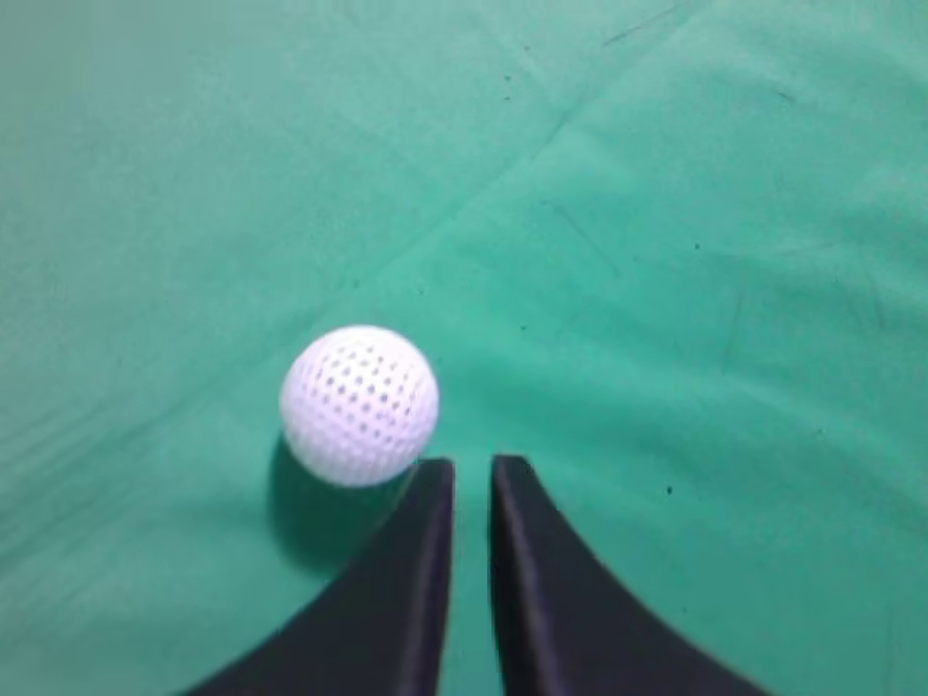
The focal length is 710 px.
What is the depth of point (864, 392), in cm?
21.8
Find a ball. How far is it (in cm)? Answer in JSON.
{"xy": [360, 405], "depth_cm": 16.2}
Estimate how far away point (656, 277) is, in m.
0.216
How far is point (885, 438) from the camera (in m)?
0.217
